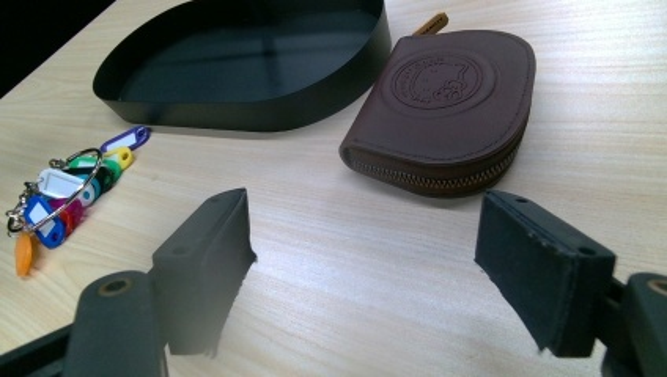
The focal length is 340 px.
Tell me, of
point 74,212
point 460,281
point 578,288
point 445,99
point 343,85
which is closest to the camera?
point 578,288

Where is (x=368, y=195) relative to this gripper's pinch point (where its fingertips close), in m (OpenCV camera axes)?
(0.011, -0.002, 0.076)

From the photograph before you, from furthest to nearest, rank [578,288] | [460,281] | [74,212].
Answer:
[74,212]
[460,281]
[578,288]

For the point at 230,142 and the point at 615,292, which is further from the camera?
the point at 230,142

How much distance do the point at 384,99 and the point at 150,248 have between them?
0.558ft

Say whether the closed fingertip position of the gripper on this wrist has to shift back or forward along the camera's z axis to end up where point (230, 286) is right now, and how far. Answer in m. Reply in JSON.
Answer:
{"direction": "back", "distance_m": 0.027}

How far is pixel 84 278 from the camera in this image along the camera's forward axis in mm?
217

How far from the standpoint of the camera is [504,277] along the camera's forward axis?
8.8 cm

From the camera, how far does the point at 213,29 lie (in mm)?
374

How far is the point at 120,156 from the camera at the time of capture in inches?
10.92

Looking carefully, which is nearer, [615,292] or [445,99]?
[615,292]

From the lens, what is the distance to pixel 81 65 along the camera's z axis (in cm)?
44.7

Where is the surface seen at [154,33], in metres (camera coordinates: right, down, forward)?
(-0.198, -0.172, 0.378)

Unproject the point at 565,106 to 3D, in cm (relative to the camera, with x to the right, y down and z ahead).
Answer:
(12.5, -4.4, 18.3)

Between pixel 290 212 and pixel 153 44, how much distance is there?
31.3 cm

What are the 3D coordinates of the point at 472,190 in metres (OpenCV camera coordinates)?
(0.068, 0.001, 0.166)

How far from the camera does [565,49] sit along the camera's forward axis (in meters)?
0.206

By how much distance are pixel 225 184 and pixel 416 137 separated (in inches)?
5.09

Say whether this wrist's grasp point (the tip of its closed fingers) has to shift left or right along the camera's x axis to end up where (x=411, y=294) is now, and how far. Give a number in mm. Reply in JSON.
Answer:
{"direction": "right", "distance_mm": 26}

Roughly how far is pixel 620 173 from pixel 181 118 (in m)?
0.281

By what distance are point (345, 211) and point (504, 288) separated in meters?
0.106

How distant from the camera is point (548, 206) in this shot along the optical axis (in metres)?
0.156

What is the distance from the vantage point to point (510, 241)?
0.083 meters

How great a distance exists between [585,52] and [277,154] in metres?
0.197

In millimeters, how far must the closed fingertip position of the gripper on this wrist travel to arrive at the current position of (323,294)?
69

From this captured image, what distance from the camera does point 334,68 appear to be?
26.3 centimetres
